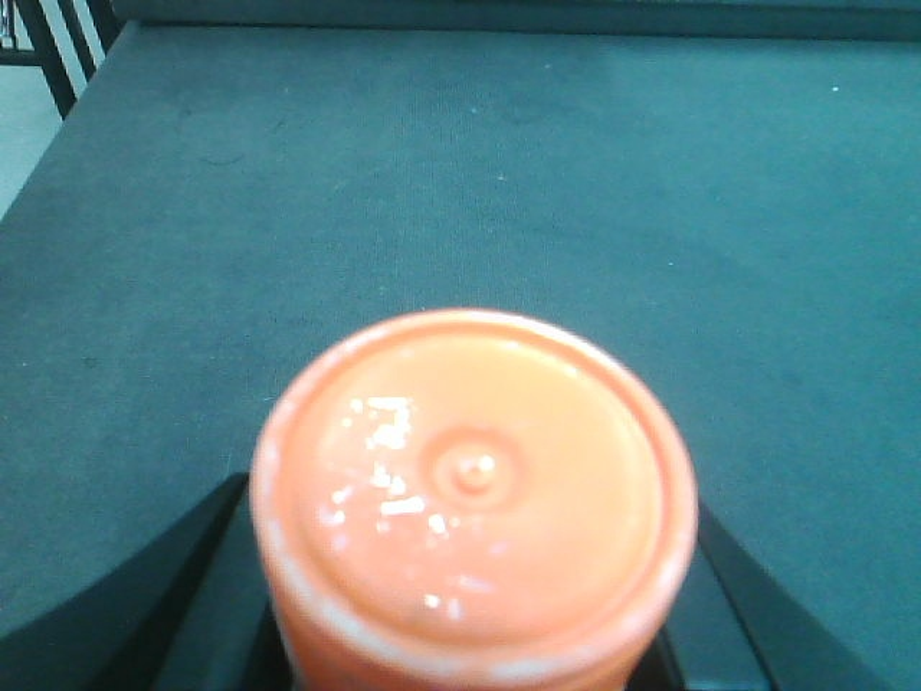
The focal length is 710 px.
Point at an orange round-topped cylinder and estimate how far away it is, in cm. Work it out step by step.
Position in the image: (475, 497)
Edge pixels: (252, 500), (695, 500)
Apparent size = 695 − 252 = 443 px
Actual size ≈ 5.0 cm
Distance from the camera = focal length × actual size ÷ apparent size = 710 × 5.0 ÷ 443 = 8.0 cm
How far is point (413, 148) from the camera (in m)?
0.682
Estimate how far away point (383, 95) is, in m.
0.746
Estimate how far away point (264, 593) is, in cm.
8.6
